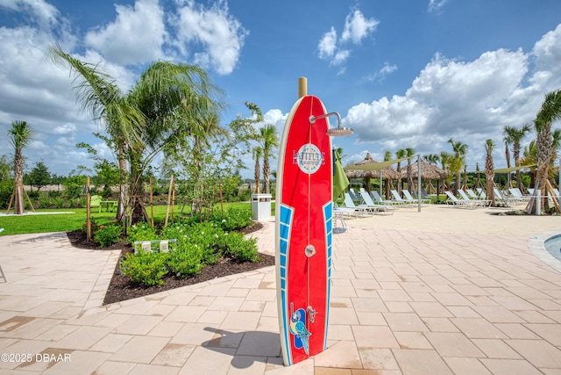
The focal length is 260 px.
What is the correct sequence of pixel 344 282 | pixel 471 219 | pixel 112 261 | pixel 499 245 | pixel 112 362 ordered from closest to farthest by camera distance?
pixel 112 362 → pixel 344 282 → pixel 112 261 → pixel 499 245 → pixel 471 219

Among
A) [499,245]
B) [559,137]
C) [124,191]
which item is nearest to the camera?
[499,245]

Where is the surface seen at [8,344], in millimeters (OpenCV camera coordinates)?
(-2372, 1367, 2285)

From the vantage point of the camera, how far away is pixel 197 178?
761cm

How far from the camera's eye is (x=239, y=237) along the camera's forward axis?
194 inches

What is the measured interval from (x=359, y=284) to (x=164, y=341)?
251 centimetres

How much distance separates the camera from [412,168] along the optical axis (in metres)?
24.0

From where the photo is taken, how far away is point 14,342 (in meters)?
2.31

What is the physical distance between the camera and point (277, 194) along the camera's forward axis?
1.84 metres

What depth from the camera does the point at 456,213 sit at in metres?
12.7

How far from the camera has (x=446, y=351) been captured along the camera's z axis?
2.12 metres

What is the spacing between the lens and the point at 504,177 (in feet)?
127

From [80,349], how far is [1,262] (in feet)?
15.1

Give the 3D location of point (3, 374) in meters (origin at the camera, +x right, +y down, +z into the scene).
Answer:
(-2.01, 1.36, 1.90)

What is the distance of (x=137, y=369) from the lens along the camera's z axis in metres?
1.93

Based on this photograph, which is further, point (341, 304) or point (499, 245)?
point (499, 245)

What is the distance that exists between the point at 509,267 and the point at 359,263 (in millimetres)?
2357

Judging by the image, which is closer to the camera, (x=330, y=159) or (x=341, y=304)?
(x=330, y=159)

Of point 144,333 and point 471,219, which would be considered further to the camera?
point 471,219

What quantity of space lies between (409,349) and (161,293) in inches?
113

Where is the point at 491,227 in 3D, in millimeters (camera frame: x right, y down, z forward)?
(6814, 1275, 8477)

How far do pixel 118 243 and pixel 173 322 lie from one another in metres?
4.56

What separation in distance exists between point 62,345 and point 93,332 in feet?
0.77
